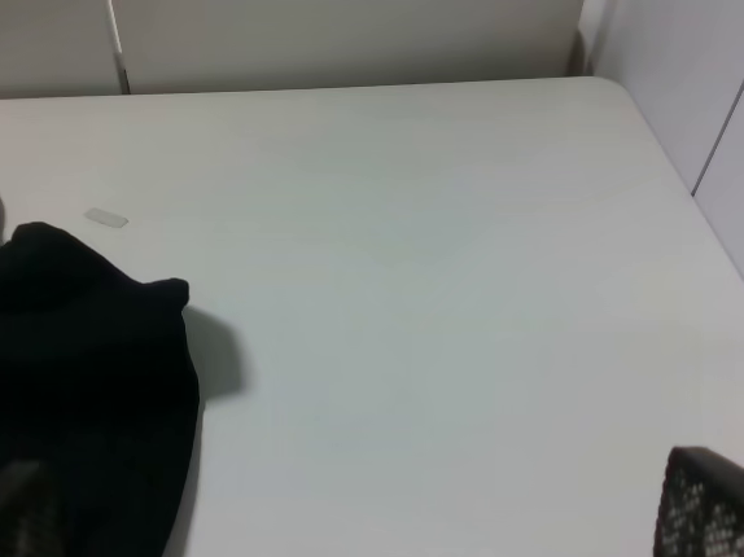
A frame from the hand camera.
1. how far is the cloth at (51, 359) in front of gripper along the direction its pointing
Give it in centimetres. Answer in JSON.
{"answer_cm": 30.7}
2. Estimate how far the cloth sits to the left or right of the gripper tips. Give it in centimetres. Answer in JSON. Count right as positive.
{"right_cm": -15.1}
